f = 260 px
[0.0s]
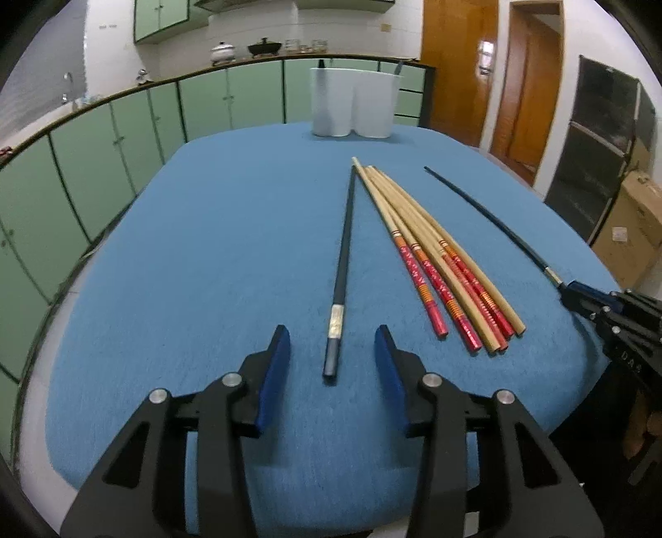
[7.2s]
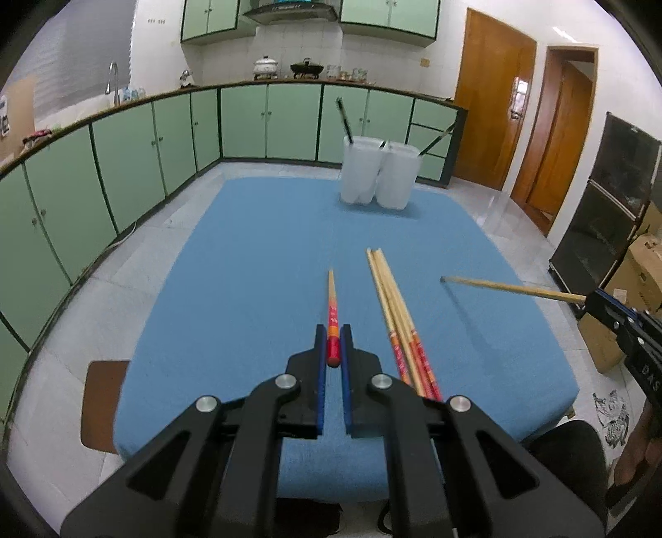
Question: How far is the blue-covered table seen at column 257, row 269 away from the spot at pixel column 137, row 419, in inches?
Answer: I get 9.5 inches.

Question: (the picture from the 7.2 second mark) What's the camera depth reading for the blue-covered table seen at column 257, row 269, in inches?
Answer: Looks like 13.0 inches.

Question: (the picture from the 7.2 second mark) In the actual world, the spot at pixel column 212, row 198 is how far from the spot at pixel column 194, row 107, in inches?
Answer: Somewhere around 32.1 inches.

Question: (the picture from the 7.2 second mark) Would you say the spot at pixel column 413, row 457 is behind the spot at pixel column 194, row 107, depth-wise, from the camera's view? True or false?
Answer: False

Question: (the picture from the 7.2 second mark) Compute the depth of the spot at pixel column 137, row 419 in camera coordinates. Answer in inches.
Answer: Roughly 6.2 inches from the viewpoint.

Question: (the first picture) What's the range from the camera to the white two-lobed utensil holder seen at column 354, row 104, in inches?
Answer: Roughly 14.0 inches from the viewpoint.

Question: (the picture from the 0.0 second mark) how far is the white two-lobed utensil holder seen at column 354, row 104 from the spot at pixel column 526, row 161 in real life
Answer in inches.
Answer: Best guess: 126.0 inches.

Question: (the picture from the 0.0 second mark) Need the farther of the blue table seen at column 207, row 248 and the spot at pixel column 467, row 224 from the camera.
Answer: The spot at pixel column 467, row 224 is further away.

